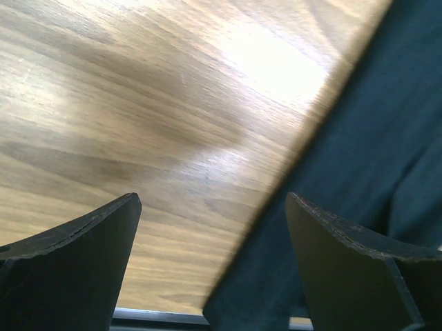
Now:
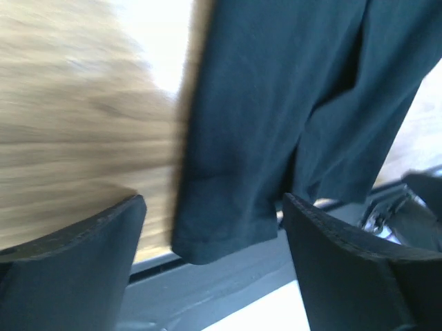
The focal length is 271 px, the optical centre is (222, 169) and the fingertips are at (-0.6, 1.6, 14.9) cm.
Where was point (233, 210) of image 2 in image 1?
[259, 298]
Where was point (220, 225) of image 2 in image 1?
[246, 306]
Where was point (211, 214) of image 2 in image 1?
[242, 296]
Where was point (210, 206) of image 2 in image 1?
[243, 288]
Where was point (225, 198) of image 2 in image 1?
[257, 286]
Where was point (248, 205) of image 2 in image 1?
[272, 299]
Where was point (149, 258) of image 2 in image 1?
[180, 313]
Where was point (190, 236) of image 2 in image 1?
[222, 307]
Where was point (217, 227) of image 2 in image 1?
[244, 307]
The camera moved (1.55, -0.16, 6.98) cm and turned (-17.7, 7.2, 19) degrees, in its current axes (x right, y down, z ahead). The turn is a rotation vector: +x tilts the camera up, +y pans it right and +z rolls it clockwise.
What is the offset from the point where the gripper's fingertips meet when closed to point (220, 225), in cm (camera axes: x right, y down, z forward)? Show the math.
In image 1: (246, 306)
Lens distortion: small, but the shift is too small to rely on once the turn is undone
Depth by eye ≈ 18.1 cm
Right of the camera = (x - centre x) · depth / focal length = (220 - 222) · 18.1 / 271 = -0.1 cm
Down from the camera = (y - centre y) · depth / focal length = (225 - 169) · 18.1 / 271 = 3.7 cm
Offset = (right, down, depth) - fingertips = (-0.1, 3.7, 18.1) - (-0.6, 1.6, 14.9) = (0.5, 2.1, 3.2) cm
Would closing now pinch that exact spot? no
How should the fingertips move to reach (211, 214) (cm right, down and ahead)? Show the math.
In image 1: (242, 296)
Lens distortion: small
Without the rotation = (242, 296) rotated by (17.7, -7.2, -19) degrees = (232, 198)
Parallax in x = 232 - 211 = 21 px
Pixels from centre = 232 - 222 = 10 px
Depth = (focal length · move right - pixels from centre · move ahead) / parallax = (271 · 1.55 - 10 · 6.98) / 21 = (420.05 - 69.8) / 21 = 350.25 / 21 = 16.7 cm
Right of the camera = (x - centre x) · depth / focal length = (211 - 222) · 16.7 / 271 = -0.7 cm
Down from the camera = (y - centre y) · depth / focal length = (214 - 169) · 16.7 / 271 = 2.8 cm
Offset = (right, down, depth) - fingertips = (-0.7, 2.8, 16.7) - (-0.6, 1.6, 14.9) = (-0.1, 1.2, 1.8) cm
Would closing now pinch that exact spot? no
